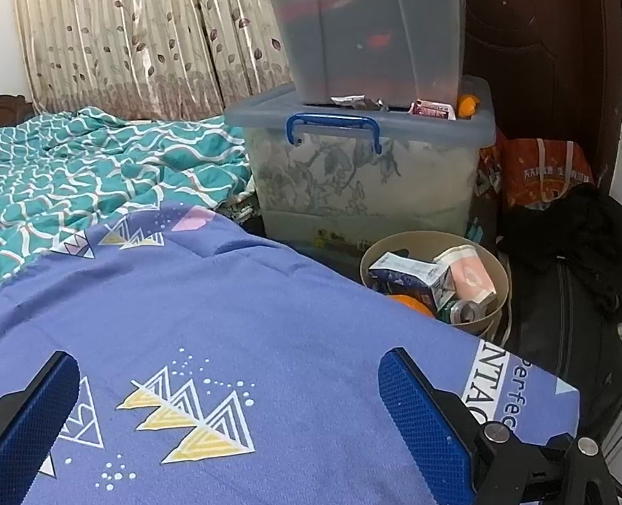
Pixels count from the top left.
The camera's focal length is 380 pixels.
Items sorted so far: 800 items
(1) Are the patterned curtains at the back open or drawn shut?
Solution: Drawn shut.
(2) Find the distance between the can at pixel x=463, y=312 and the camera.
Solution: 17.7 inches.
(3) What distance separates the spot at pixel x=266, y=452 from the camera?
Solution: 10.9 inches.
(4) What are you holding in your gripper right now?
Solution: My gripper isn't holding anything.
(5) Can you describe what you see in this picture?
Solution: A bedroom with a blue-purple patterned cover in front of my gripper, a teal and white quilt behind it, stacked plastic storage boxes, and a round bin with rubbish in it.
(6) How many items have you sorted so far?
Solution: 800 items.
(7) What's the depth of the teal quilt at pixel x=26, y=198 in this frame?
Solution: 35.2 inches.
